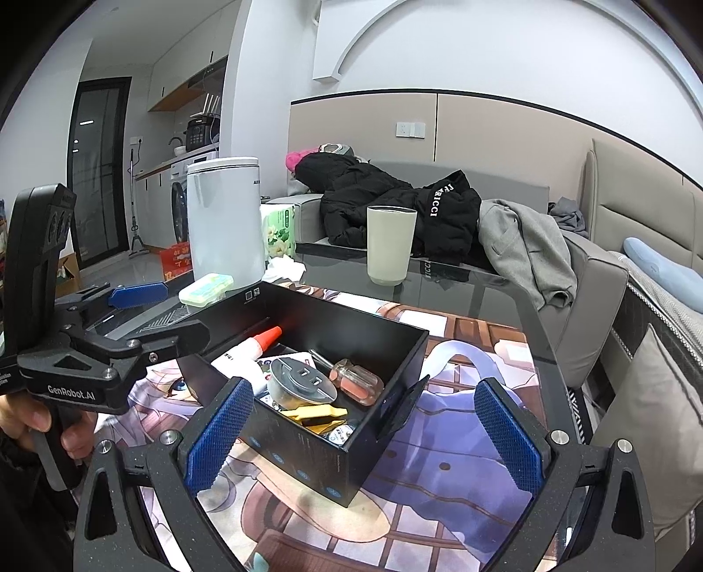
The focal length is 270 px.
How far from the camera would you say the spool at (298,382) is? [inches]
around 7.6 in

Which object has the greater depth, the surface at (377,416) or the surface at (372,79)?
the surface at (372,79)

How far is the surface at (373,357) from me, looking through this camera? [inches]
around 8.8 in

Please compare the box at (308,457) and the surface at (252,283) and say which is nearer to the camera.
the box at (308,457)

what is distance of the surface at (421,424) to the camera
[inches]
around 7.9 in

